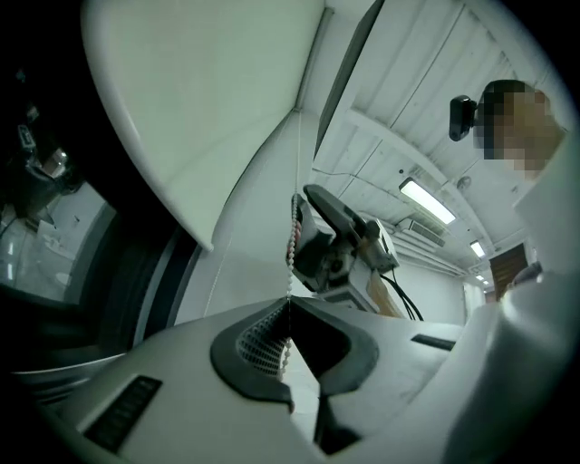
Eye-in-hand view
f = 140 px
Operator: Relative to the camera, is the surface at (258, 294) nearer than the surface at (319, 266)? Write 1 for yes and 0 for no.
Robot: 0
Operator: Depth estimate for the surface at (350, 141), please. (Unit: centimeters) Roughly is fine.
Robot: 128 cm
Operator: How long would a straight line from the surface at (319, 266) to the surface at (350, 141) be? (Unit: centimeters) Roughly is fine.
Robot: 162 cm
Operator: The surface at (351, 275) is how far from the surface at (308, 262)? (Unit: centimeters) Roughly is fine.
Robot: 6 cm
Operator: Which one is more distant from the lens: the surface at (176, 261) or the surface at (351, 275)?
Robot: the surface at (176, 261)
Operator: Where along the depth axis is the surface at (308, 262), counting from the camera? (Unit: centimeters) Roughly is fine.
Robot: 18 cm
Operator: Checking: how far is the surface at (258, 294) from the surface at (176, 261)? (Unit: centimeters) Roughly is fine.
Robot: 20 cm
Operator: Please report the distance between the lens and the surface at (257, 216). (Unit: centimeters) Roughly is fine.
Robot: 38 cm
